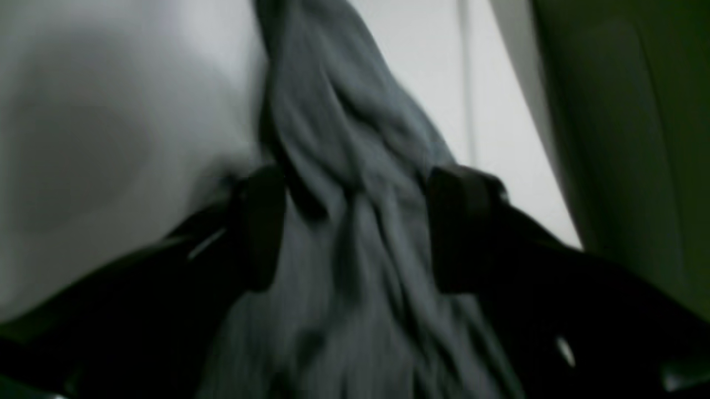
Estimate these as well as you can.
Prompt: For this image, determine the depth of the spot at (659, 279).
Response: 53.9cm

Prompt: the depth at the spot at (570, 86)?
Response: 45.6cm

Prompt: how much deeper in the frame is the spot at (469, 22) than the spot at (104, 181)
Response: 22.7cm

